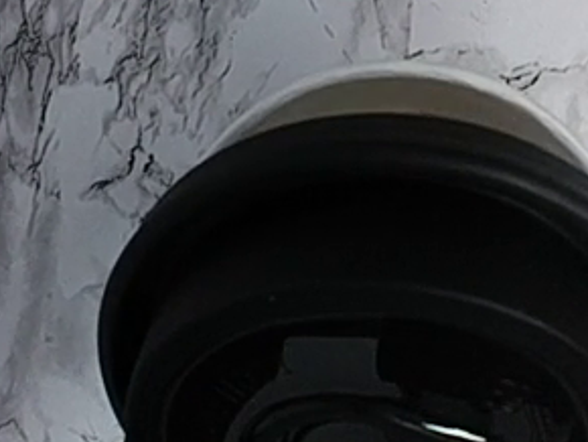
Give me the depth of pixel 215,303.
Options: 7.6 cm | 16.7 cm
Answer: 7.6 cm
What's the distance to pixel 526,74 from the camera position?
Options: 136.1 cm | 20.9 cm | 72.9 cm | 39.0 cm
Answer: 20.9 cm
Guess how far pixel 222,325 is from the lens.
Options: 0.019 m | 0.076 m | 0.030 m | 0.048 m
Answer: 0.076 m
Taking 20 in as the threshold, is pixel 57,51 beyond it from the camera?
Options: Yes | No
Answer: No
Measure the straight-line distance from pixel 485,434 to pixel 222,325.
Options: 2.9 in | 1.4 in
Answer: 1.4 in
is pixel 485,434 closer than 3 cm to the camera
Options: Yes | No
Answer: No
